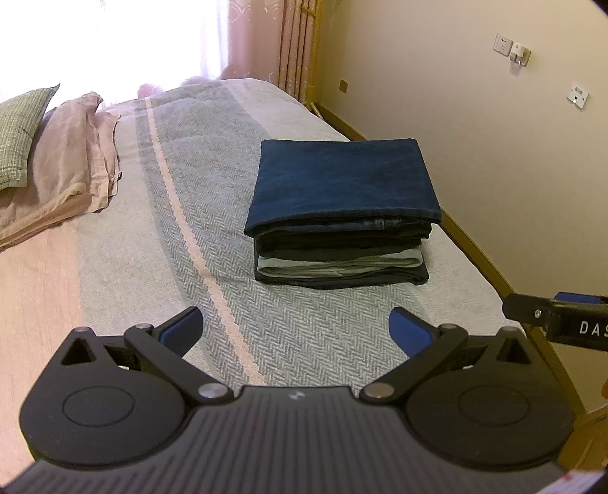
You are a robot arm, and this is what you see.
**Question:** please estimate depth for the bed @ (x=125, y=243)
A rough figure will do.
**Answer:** Close to 53 centimetres.

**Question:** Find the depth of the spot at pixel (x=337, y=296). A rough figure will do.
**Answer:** Somewhere near 50 centimetres.

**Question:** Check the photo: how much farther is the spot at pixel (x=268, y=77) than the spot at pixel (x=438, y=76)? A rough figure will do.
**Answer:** Close to 57 centimetres.

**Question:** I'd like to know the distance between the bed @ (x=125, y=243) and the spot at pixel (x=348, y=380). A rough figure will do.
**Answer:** Just about 52 centimetres.

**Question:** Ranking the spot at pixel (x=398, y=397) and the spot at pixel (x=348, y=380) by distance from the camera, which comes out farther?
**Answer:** Farther: the spot at pixel (x=348, y=380)

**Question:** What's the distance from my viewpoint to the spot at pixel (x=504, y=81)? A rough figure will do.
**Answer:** About 83 centimetres.

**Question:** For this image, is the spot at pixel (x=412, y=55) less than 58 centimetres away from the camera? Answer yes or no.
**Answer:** no

